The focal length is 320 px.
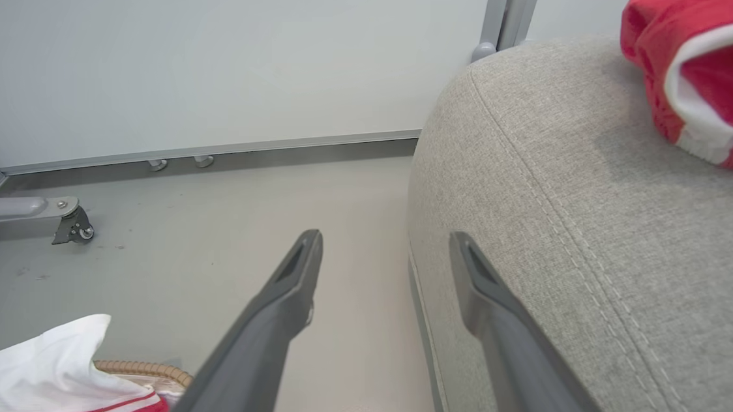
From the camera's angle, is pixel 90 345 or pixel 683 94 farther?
pixel 90 345

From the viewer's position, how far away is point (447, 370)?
258mm

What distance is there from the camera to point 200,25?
1.568ft

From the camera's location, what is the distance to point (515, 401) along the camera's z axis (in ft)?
0.197

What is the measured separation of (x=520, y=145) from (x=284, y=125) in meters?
0.496

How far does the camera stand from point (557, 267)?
0.153 meters

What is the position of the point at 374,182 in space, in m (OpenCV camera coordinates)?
(0.017, -0.048, 0.656)

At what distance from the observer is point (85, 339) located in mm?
310

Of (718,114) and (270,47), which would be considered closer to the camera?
(718,114)

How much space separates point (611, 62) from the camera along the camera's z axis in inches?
8.55

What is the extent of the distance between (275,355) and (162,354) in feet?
1.610

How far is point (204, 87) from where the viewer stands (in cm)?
54.6

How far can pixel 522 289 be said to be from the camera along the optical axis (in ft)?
0.536

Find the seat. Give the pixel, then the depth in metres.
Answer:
[576,240], 0.151 metres

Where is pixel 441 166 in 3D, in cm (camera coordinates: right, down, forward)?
(6.2, -3.2, 26.2)

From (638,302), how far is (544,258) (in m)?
0.042

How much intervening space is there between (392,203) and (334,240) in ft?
0.445
